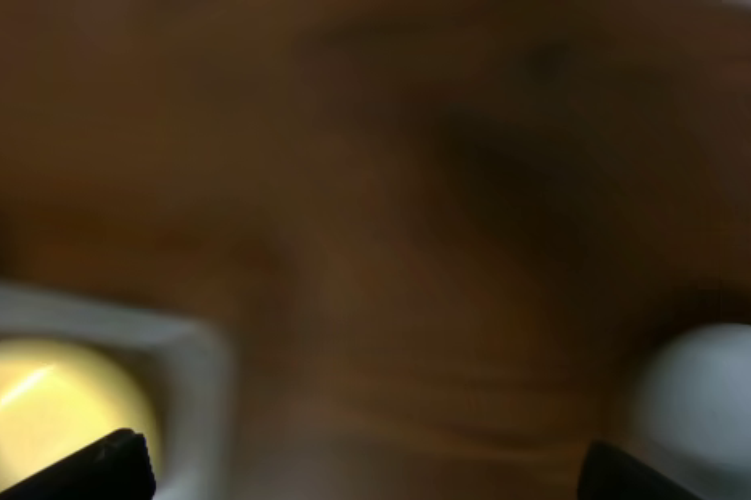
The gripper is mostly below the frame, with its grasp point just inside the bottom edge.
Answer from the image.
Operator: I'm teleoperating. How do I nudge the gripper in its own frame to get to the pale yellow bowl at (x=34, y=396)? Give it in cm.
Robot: Left 19.1 centimetres; down 11.4 centimetres; forward 17.7 centimetres.
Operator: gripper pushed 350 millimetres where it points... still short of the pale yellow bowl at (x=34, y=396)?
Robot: No.
